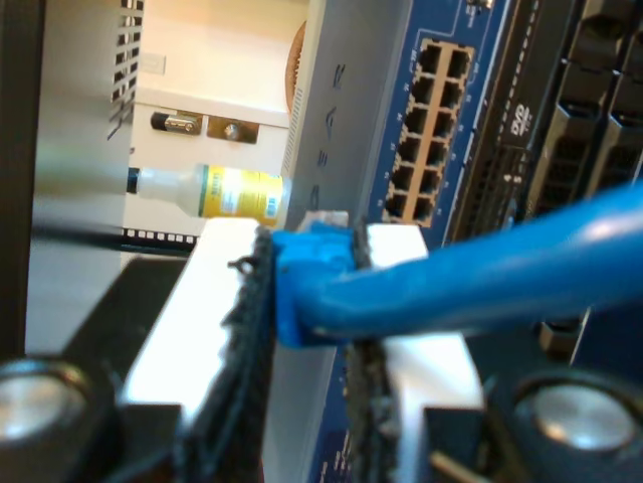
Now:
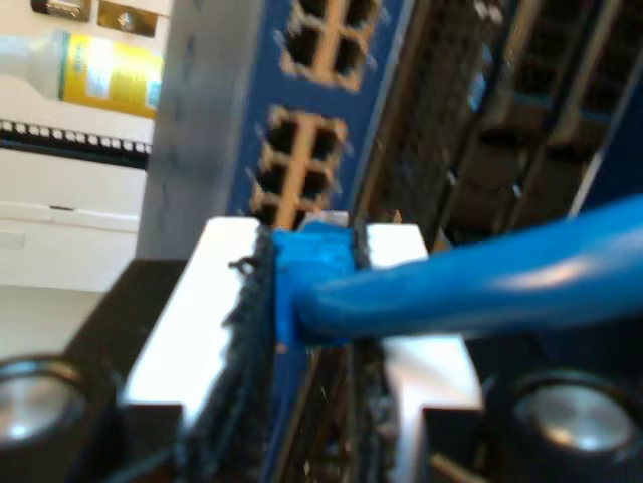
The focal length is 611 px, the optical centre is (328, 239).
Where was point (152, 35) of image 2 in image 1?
[254, 142]
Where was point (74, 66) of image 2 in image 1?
[212, 191]
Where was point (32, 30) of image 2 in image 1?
[153, 145]
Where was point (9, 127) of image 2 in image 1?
[153, 237]
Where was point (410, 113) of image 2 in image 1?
[465, 239]
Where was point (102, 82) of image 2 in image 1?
[232, 200]
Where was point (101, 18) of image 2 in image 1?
[210, 130]
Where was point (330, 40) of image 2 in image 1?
[410, 200]
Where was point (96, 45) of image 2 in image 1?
[229, 174]
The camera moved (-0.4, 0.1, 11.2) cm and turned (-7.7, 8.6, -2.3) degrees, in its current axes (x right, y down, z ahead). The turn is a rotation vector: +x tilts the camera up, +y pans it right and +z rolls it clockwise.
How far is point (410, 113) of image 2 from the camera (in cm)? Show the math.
Same point in image 1: (465, 239)
Lens distortion: small
Without the rotation = (465, 239) rotated by (7.7, -8.6, 2.3) degrees = (373, 161)
Disparity in y = 161 − 113 = 48 px
Pixels from centre = 161 − 239 = -78 px
Depth = (focal length × move down − pixels from centre × move ahead) / disparity = (611 × 0.1 − (-78) × 11.2) / 48 = (61.1 − (-873.6)) / 48 = 934.7 / 48 = 19.5 cm
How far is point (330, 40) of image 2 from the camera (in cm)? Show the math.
Same point in image 1: (410, 200)
Lens distortion: small
Without the rotation = (410, 200) rotated by (7.7, -8.6, 2.3) degrees = (321, 118)
Disparity in y = 118 − 40 = 78 px
Pixels from centre = 118 − 239 = -121 px
Depth = (focal length × move down − pixels from centre × move ahead) / disparity = (611 × 0.1 − (-121) × 11.2) / 78 = (61.1 − (-1355.2)) / 78 = 1416.3 / 78 = 18.2 cm
